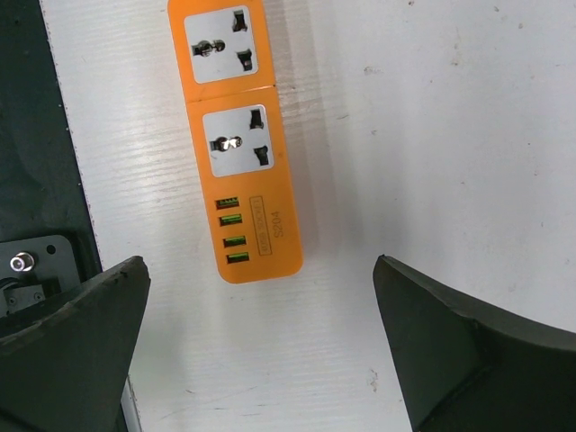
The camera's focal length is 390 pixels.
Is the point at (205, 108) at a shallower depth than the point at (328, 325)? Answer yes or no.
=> Yes.
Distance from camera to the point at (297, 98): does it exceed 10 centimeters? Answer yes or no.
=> Yes.
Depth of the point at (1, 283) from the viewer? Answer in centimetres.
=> 23.6
